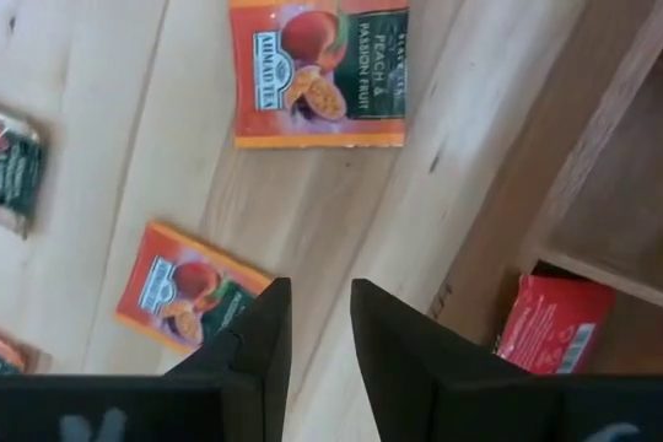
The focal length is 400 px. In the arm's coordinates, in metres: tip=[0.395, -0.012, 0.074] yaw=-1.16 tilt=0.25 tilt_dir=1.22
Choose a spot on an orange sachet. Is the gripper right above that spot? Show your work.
Orange sachet: pixel (190, 292)
Spot straight below the gripper: (337, 230)
Error right in the picture ≈ -0.075 m
Error up in the picture ≈ -0.036 m
Picture right, in the arm's axes = (cos(yaw), sin(yaw)) = (cos(-1.16), sin(-1.16)) = (0.399, -0.917)
Picture up, in the arm's axes = (-sin(yaw), cos(yaw)) = (0.917, 0.399)
Move = error right * picture right + error up * picture up = -0.075 * (0.399, -0.917) + (-0.036) * (0.917, 0.399) = (-0.063, 0.054) m
Target = tip + move = (0.395, -0.012) + (-0.063, 0.054) = (0.332, 0.042) m
Distance to move = sqrt((-0.063)^2 + 0.054^2) = 0.083 m
Lined up (within 0.02 m)? 0.083 >= 0.02, so no
